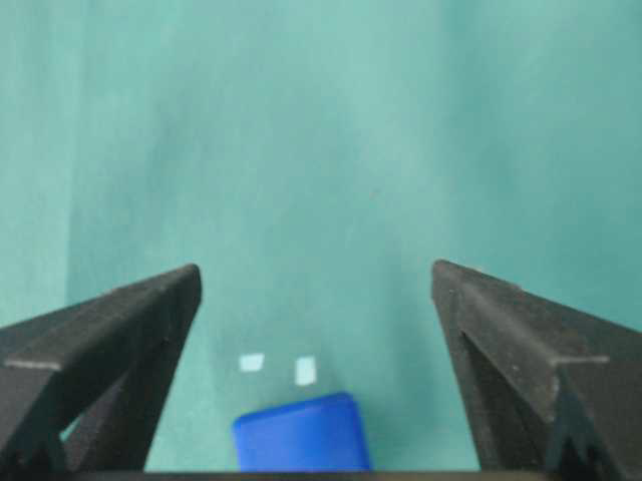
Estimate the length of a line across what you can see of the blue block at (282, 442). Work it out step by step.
Actual size ≈ 4.5 cm
Endpoints: (236, 450), (365, 428)
Size in the image = √((365 − 236)² + (450 − 428)²) = 131 px
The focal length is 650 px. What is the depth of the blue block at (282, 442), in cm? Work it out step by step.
Distance = focal length × actual size ÷ size in the image = 650 × 4.5 ÷ 131 = 22.3 cm
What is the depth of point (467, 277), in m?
0.141
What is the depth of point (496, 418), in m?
0.124
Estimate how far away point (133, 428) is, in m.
0.122
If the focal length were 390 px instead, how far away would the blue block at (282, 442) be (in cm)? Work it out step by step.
Distance = focal length × actual size ÷ size in the image = 390 × 4.5 ÷ 131 = 13.4 cm
